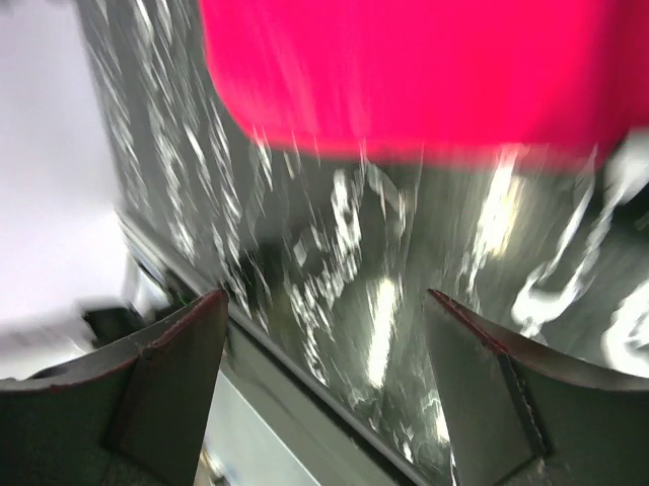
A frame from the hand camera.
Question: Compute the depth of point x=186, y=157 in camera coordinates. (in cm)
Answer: Roughly 43.6 cm

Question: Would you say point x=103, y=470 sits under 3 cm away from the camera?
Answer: No

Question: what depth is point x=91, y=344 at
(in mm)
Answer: Roughly 454 mm

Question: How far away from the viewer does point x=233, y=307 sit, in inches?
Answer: Roughly 18.8 in

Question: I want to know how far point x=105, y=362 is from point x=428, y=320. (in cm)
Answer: Roughly 10.2 cm

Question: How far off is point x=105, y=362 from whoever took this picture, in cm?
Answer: Roughly 8.0 cm

